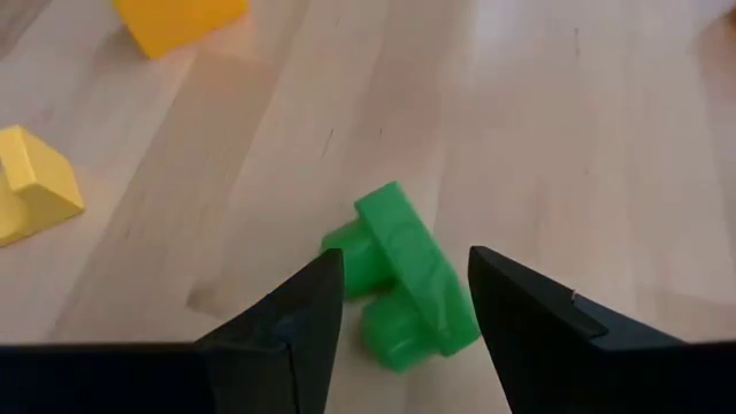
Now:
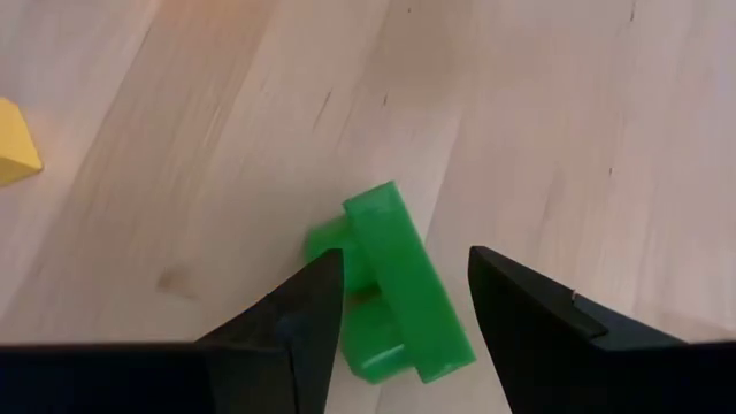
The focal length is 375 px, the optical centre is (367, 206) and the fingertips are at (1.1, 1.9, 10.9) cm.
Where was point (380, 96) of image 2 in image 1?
[375, 128]
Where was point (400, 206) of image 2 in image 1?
[407, 203]
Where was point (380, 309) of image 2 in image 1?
[399, 300]
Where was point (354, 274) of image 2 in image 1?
[371, 268]
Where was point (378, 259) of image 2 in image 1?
[392, 253]
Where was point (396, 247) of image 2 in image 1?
[407, 241]
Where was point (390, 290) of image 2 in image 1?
[407, 281]
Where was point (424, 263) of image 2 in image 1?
[436, 254]
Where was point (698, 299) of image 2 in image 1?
[687, 277]
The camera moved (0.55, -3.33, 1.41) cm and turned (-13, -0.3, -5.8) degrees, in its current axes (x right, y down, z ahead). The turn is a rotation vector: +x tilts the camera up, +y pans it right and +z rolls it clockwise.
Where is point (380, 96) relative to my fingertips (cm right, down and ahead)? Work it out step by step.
Same point in image 1: (375, 128)
Lens distortion: small
Without the rotation = (375, 128) rotated by (13, 0.3, 5.8) degrees = (391, 35)
Shift in y = 35 - 96 = -61 px
Pixels from centre = 35 - 206 = -171 px
Depth = (focal length * move down - pixels from centre * move ahead) / shift = (375 * (-3.33) - (-171) * 1.41) / (-61) = (-1248.75 - (-241.11)) / (-61) = -1007.64 / (-61) = 16.5 cm
Right of the camera = (x - centre x) * depth / focal length = (380 - 367) * 16.5 / 375 = 0.6 cm
Down from the camera = (y - centre y) * depth / focal length = (96 - 206) * 16.5 / 375 = -4.8 cm
Offset = (right, down, depth) - fingertips = (0.6, -4.8, 16.5) - (1.1, 1.9, 10.9) = (-0.5, -6.7, 5.6) cm
Between the fingers? no
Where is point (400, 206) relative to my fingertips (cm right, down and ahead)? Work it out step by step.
Same point in image 1: (407, 203)
Lens distortion: small
Without the rotation = (407, 203) rotated by (13, 0.3, 5.8) degrees = (415, 121)
Shift in y = 121 - 206 = -85 px
Pixels from centre = 121 - 206 = -85 px
Depth = (focal length * move down - pixels from centre * move ahead) / shift = (375 * (-3.33) - (-85) * 1.41) / (-85) = (-1248.75 - (-119.85)) / (-85) = -1128.9 / (-85) = 13.3 cm
Right of the camera = (x - centre x) * depth / focal length = (400 - 367) * 13.3 / 375 = 1.2 cm
Down from the camera = (y - centre y) * depth / focal length = (206 - 206) * 13.3 / 375 = 0.0 cm
Offset = (right, down, depth) - fingertips = (1.2, 0.0, 13.3) - (1.1, 1.9, 10.9) = (0.1, -1.9, 2.4) cm
Between the fingers? no
